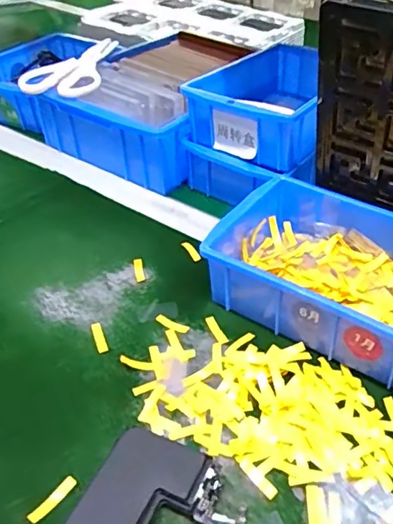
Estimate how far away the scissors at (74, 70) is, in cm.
63.6
